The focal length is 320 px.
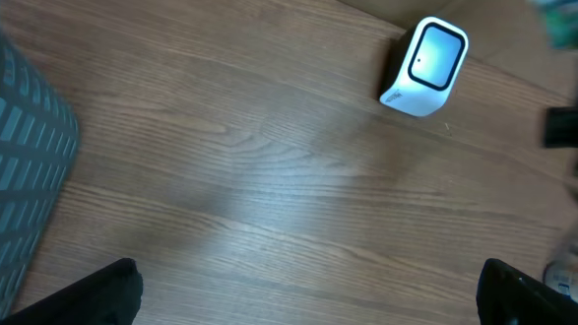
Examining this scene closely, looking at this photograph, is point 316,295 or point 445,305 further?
point 445,305

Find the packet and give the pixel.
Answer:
(570,14)

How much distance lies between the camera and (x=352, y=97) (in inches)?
19.82

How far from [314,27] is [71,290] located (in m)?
0.499

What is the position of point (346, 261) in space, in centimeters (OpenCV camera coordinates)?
(8.5, 14.7, 47.3)

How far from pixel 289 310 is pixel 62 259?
296 mm

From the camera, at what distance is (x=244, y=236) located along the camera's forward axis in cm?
44.1

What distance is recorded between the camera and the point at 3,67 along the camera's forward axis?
205 millimetres

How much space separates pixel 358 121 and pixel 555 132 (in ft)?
0.860

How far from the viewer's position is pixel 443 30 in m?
0.449

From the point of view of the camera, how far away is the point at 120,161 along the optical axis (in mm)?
415

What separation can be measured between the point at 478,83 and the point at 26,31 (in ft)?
2.265

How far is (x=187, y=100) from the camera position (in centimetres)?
44.3

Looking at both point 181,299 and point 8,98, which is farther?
point 181,299

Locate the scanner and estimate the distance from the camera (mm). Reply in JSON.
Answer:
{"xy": [426, 67], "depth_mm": 457}

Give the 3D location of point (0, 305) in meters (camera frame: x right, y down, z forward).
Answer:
(-0.285, 0.142, 0.319)

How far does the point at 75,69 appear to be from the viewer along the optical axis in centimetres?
41.4

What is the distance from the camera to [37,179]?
0.991 ft

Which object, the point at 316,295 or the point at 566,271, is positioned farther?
the point at 566,271
